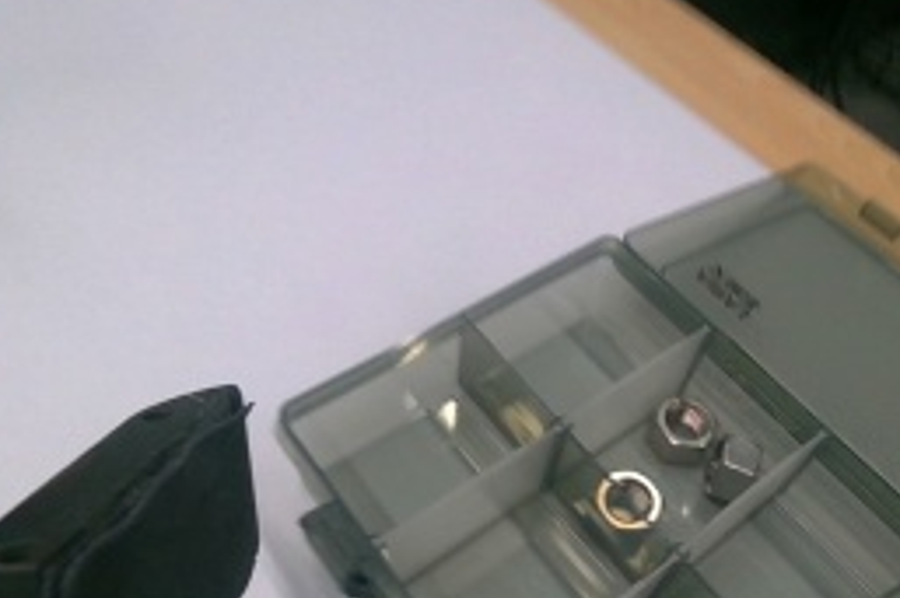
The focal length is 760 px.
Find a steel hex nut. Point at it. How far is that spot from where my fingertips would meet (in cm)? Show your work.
Where the fingertips would meet: pixel (584, 411), depth ≈ 11.2 cm
Steel hex nut: pixel (681, 428), depth ≈ 26.9 cm
Forward = object depth − fingertip depth = 26.9 − 11.2 = 15.7 cm
Right of the fingertips ≈ 4.7 cm
Down from the fingertips ≈ 1.5 cm
Straight-line distance = √(forward² + right² + down²) = √(15.7² + 4.7² + 1.5²) = 16.5 cm
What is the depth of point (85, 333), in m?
0.266
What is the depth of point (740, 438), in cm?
26.4
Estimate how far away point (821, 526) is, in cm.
25.2
